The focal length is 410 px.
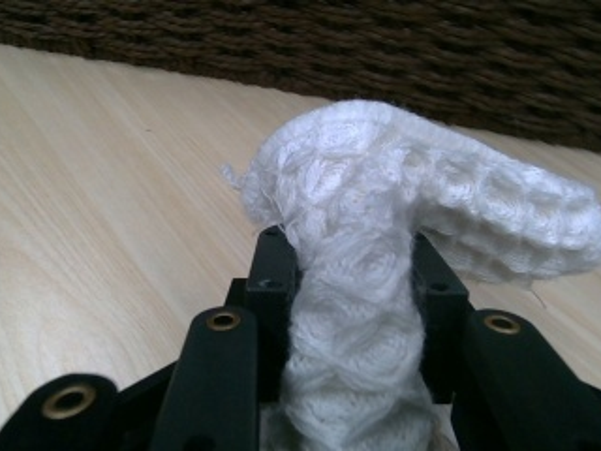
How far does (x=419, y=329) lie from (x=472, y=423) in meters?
0.02

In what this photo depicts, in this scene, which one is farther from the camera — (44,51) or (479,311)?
(44,51)

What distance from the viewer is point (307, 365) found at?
7.1cm

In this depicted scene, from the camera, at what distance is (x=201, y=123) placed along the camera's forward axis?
0.20 m

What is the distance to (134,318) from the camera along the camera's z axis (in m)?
0.15

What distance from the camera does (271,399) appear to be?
0.250 feet

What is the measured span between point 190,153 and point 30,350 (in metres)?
0.10

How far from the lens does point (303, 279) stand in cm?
8.1

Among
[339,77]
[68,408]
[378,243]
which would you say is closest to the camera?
[68,408]

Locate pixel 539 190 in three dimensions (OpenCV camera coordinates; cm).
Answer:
(5.3, -0.8, 9.0)

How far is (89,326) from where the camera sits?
5.69 inches

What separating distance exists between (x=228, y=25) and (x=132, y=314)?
5.22 inches

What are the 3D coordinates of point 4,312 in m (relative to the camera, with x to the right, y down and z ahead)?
(-0.106, 0.031, 0.144)

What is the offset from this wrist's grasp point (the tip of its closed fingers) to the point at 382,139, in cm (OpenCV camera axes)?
(0.9, -2.5, -2.5)

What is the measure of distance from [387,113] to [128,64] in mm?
179

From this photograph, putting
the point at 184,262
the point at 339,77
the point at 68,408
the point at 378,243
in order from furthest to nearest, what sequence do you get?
the point at 339,77, the point at 184,262, the point at 378,243, the point at 68,408

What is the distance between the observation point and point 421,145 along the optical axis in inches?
3.46

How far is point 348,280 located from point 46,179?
158 millimetres

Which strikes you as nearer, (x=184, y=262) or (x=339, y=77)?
(x=184, y=262)

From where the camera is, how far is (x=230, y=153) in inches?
7.51

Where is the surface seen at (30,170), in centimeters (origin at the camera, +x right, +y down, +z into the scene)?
(-11.8, -2.4, 17.6)

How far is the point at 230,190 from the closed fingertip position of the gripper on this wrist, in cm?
8.1

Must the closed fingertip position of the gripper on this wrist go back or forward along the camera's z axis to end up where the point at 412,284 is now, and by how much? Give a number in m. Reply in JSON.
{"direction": "back", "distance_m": 0.033}

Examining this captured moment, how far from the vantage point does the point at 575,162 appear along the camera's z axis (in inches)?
8.12

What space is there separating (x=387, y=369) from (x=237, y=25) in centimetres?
16.9

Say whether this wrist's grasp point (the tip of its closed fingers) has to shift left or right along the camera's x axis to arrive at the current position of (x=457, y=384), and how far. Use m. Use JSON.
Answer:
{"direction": "right", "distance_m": 0.019}

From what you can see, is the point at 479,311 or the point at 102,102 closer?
the point at 479,311
